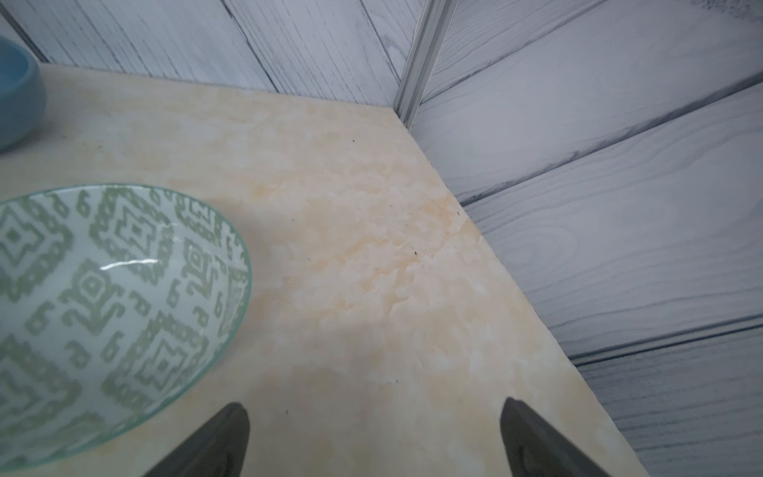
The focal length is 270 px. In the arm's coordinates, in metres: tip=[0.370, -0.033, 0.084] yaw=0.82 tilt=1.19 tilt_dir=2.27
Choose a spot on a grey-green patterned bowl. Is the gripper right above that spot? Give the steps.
Grey-green patterned bowl: pixel (104, 297)
Going straight down, the gripper lands at: (341, 438)
Error right in the picture ~ -0.135 m
Error up in the picture ~ 0.051 m
Picture right, in the arm's axes = (cos(yaw), sin(yaw)) = (cos(0.82), sin(0.82)) = (0.682, 0.731)
Picture up, in the arm's axes = (-sin(yaw), cos(yaw)) = (-0.731, 0.682)
Move = error right * picture right + error up * picture up = -0.135 * (0.682, 0.731) + 0.051 * (-0.731, 0.682) = (-0.129, -0.064) m
New position = tip + move = (0.370, -0.033) + (-0.129, -0.064) = (0.241, -0.097) m
Distance to move = sqrt((-0.129)**2 + (-0.064)**2) = 0.144 m
Lined up (within 0.02 m)? 0.144 >= 0.02, so no
